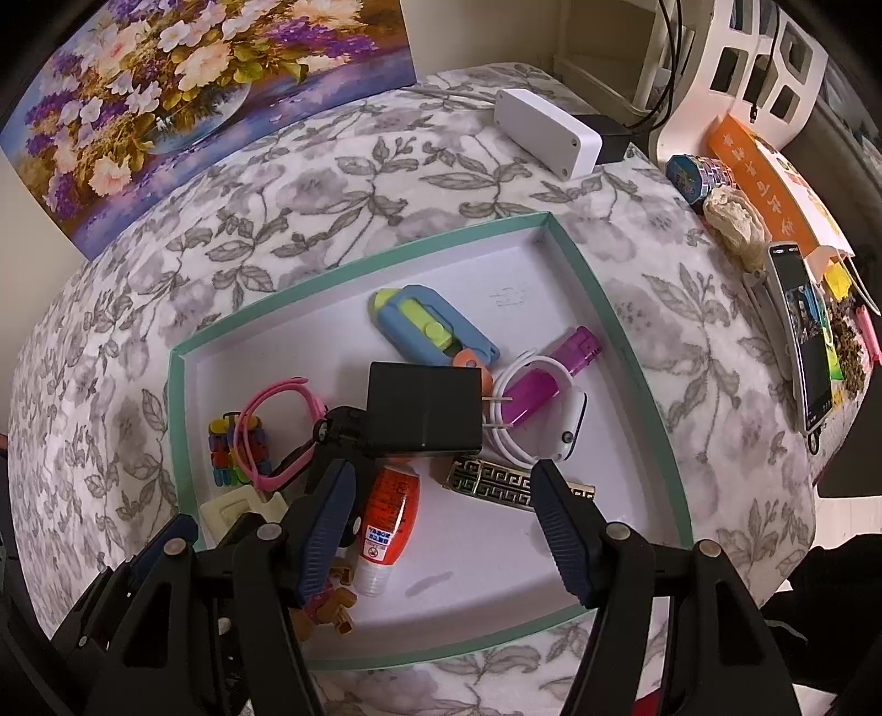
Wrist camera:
> How much is the width of the black charger at (420, 408)?
4.9 centimeters.
> Distance of the black charger at (420, 408) relative to the red-and-white glue bottle at (390, 510)?
5.8 centimeters.
> Find the depth of the red-and-white glue bottle at (390, 510).
15.9 centimeters.
> What's the range from the camera to the black charger at (420, 408)?
14.3 centimeters.
